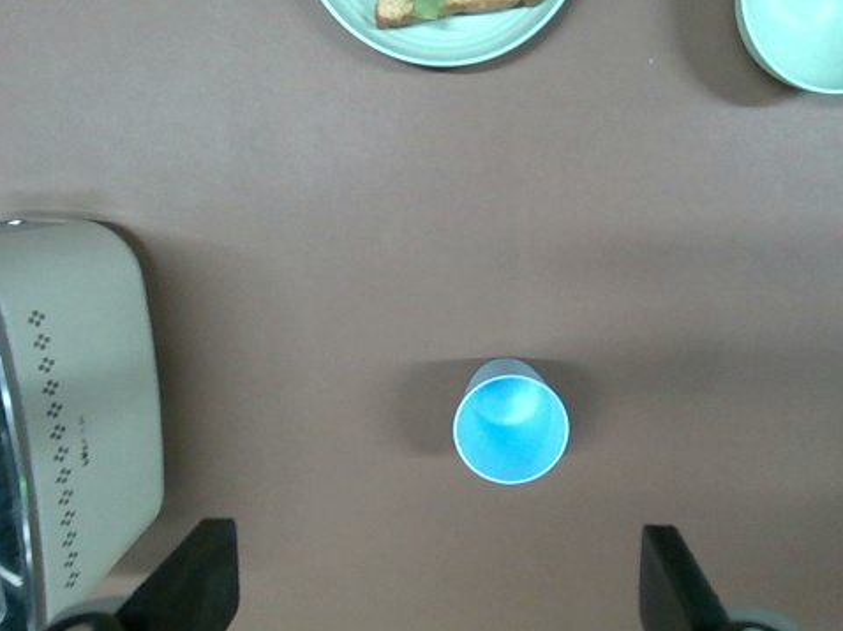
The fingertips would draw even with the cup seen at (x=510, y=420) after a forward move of 36 centimetres.
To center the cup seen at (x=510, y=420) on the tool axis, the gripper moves 3 centimetres right and 6 centimetres down.
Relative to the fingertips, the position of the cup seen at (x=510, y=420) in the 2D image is higher.
